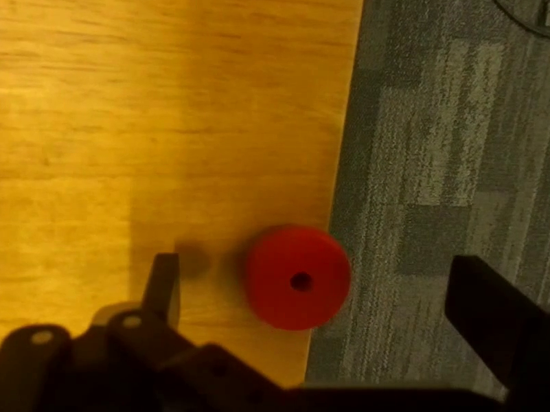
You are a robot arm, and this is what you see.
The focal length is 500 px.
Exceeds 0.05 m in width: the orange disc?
no
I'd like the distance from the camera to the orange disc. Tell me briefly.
The depth is 0.166 m.
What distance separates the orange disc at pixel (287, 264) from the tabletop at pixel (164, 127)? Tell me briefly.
About 0.060 m.
